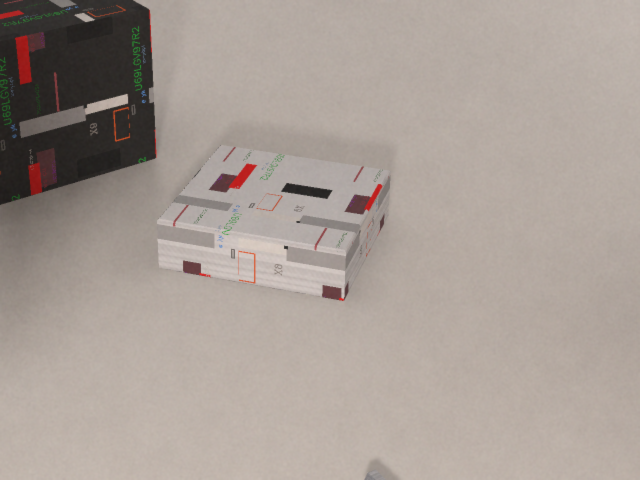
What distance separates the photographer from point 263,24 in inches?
32.25

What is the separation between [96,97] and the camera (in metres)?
0.614

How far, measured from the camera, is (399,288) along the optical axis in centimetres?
55.1

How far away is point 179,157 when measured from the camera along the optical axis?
25.73 inches

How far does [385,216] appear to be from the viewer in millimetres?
598

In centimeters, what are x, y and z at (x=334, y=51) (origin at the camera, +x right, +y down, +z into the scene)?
(0.9, -11.4, 78.2)

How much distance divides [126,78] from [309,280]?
15.2 cm

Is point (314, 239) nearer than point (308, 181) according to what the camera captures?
Yes

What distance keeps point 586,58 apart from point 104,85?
1.031ft

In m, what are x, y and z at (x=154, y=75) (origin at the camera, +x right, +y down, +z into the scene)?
(-0.095, -0.094, 0.744)

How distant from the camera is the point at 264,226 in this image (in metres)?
0.544

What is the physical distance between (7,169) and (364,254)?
172 mm

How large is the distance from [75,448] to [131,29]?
0.232 metres

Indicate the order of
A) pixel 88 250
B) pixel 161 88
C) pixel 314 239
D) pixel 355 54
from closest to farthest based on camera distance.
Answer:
pixel 314 239
pixel 88 250
pixel 161 88
pixel 355 54

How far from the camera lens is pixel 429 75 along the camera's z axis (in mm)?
754

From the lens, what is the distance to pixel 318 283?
0.539 meters

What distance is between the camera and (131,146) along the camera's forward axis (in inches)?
25.13

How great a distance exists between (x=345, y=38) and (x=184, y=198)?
271 millimetres

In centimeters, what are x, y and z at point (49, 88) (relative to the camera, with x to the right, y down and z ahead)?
(-12.4, -7.0, 59.6)

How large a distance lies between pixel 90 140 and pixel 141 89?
0.035 metres

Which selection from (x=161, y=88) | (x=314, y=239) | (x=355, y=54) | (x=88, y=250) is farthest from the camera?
(x=355, y=54)

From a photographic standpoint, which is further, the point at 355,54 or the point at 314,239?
the point at 355,54
